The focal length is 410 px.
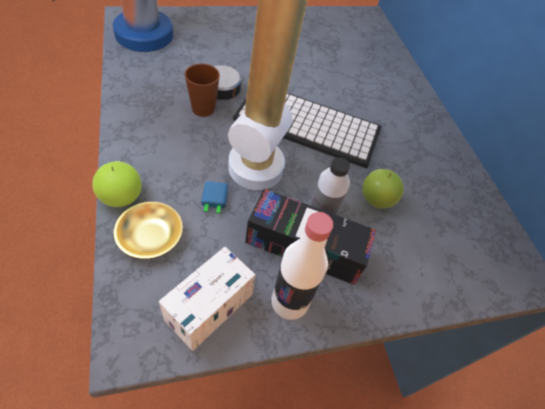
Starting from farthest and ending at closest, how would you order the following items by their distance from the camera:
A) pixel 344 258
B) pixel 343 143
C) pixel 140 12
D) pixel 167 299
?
pixel 140 12 > pixel 343 143 > pixel 344 258 > pixel 167 299

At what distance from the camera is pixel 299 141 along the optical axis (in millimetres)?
844

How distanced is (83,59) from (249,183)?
185.4 cm

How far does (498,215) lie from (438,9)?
51.6 centimetres

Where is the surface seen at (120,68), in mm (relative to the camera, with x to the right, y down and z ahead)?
(-348, -311, 928)

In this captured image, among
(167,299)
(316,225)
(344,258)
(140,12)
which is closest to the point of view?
(316,225)

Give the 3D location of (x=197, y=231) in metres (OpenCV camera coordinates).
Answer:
(-0.129, 0.046, 0.703)

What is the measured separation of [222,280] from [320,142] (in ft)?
1.289

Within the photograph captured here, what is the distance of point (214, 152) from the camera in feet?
2.668

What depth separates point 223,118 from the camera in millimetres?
871

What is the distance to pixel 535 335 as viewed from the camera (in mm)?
1529

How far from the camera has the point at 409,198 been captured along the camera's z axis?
0.800 meters

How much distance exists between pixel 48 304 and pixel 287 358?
1118 millimetres

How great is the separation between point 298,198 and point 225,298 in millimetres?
277

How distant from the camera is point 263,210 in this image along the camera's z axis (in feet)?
2.154

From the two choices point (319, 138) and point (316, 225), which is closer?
point (316, 225)

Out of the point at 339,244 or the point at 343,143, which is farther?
the point at 343,143

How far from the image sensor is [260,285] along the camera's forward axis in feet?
2.160

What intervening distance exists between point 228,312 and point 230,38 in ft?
2.413

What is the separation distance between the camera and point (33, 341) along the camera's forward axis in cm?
131.8

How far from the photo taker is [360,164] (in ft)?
2.720

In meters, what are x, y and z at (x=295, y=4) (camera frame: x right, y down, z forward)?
(0.029, -0.245, 0.498)
